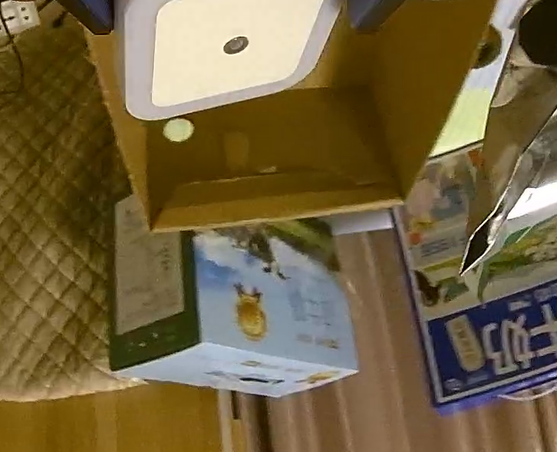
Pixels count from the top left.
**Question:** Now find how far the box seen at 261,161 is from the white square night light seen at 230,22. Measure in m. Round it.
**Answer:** about 0.34m

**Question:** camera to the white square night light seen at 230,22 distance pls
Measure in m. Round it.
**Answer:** about 0.13m

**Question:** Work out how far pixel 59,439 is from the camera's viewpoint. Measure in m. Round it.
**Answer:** about 0.64m

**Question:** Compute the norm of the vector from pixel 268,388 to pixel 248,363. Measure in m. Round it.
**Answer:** about 0.13m

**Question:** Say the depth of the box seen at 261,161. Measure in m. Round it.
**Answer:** about 0.46m

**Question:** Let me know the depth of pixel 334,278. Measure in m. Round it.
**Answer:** about 0.71m

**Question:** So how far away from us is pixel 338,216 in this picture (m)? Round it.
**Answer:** about 0.74m

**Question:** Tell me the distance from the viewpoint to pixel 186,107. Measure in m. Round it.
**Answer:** about 0.15m

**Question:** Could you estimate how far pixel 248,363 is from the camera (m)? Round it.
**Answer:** about 0.55m

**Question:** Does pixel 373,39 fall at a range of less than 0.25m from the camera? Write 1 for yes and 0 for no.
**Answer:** 0

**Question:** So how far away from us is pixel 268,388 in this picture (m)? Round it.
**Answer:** about 0.67m

